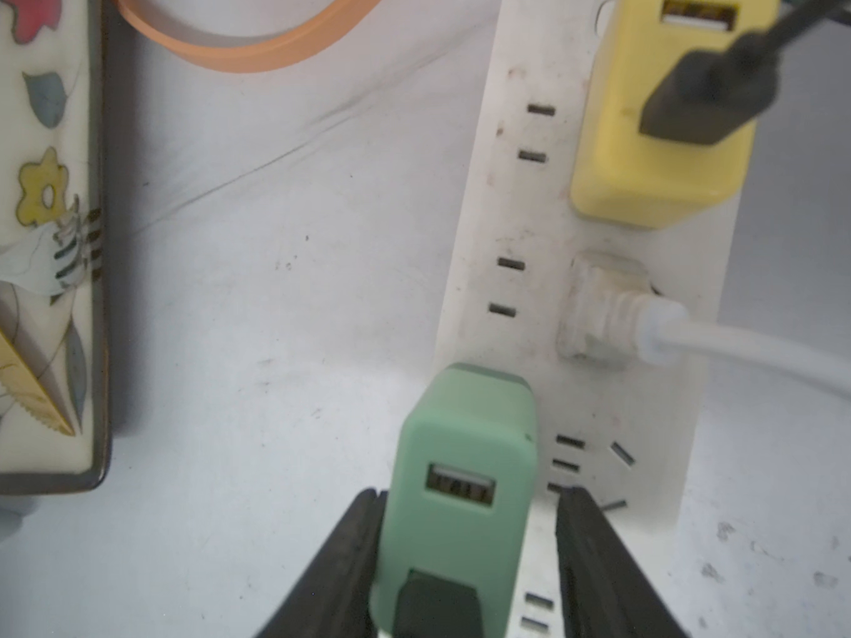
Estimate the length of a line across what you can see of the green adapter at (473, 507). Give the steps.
Actual size ≈ 2.3 cm
Edge pixels: (389, 491), (526, 517)
Apparent size = √((526 − 389)² + (517 − 491)²) = 139 px
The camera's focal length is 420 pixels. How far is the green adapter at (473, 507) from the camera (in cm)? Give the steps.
Depth = focal length × actual size ÷ apparent size = 420 × 2.3 ÷ 139 = 6.9 cm
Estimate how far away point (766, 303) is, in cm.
13.9
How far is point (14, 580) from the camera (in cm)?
17.3
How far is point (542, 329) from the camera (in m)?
0.107
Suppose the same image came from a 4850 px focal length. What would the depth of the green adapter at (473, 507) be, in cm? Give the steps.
Depth = focal length × actual size ÷ apparent size = 4850 × 2.3 ÷ 139 = 80.3 cm
